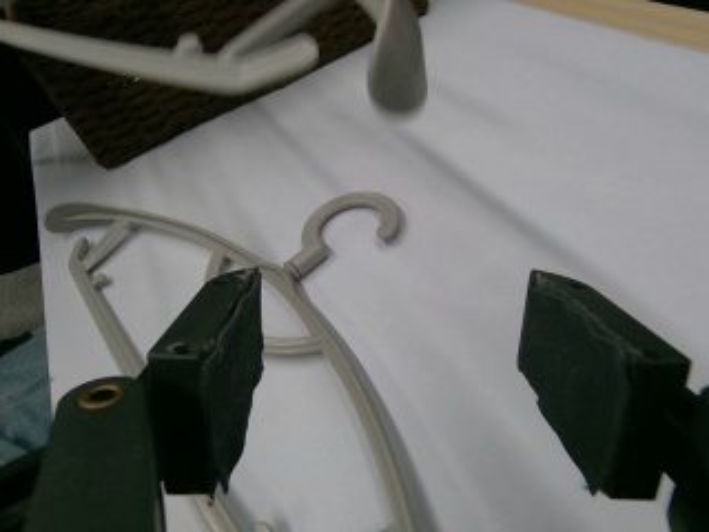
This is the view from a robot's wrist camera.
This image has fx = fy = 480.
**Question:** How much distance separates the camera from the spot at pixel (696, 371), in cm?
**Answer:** 20.3 centimetres

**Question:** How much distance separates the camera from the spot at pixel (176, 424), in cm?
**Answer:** 7.0 centimetres

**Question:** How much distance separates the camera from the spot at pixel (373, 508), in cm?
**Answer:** 19.7 centimetres

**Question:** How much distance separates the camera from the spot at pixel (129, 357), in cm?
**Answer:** 28.2 centimetres

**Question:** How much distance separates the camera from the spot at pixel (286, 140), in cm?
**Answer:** 41.3 centimetres

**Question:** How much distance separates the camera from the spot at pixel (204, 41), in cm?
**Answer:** 42.7 centimetres

